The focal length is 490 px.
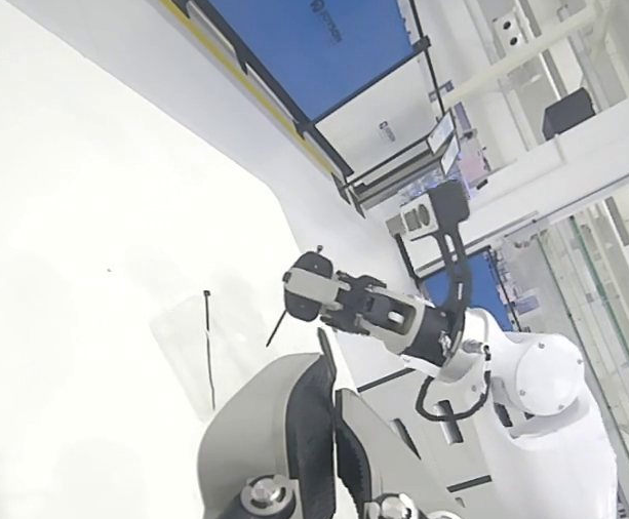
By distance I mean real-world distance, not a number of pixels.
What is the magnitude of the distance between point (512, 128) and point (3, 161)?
454.0 centimetres

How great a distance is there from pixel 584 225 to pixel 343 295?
4796mm

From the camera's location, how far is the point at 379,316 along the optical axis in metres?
0.385

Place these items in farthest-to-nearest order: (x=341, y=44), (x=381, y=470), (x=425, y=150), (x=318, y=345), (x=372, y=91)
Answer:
(x=425, y=150), (x=372, y=91), (x=341, y=44), (x=318, y=345), (x=381, y=470)

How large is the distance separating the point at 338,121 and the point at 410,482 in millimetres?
3388

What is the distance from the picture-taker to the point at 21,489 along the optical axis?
21.6 cm

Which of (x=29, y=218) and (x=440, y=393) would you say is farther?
(x=440, y=393)

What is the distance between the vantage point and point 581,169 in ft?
10.956

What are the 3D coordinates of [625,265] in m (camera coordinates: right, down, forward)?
(2.864, 0.056, 4.296)

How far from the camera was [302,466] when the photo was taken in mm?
93

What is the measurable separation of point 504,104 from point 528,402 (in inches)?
176.35

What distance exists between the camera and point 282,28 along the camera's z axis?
272.1 centimetres

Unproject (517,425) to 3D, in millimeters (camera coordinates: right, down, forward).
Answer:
(185, 147, 390)

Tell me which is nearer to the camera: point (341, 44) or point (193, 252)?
point (193, 252)

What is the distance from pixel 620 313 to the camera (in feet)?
14.052

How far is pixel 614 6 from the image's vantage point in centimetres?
407.1

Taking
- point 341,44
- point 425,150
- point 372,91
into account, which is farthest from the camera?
point 425,150

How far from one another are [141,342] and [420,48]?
302.2 centimetres

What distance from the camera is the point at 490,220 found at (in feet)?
11.752

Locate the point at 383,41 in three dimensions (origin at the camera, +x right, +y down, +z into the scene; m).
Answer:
(0.382, -1.129, 2.919)

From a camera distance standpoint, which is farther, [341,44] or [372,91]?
[372,91]

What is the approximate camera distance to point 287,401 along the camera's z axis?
0.100 m

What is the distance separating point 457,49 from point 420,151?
131.3 cm
